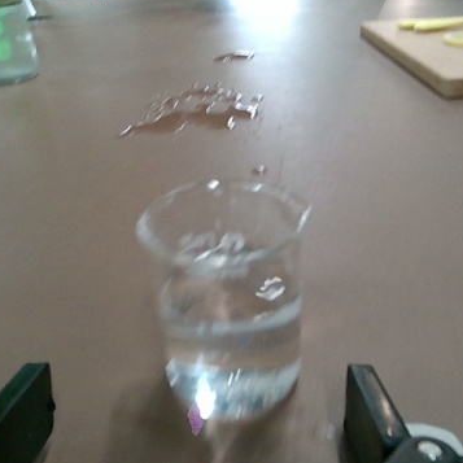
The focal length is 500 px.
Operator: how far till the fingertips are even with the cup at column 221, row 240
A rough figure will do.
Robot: 9 cm
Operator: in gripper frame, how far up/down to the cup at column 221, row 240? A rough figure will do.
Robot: 3 cm up
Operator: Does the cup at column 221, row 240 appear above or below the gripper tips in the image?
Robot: above
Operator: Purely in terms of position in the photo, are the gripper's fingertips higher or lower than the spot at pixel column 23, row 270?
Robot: lower
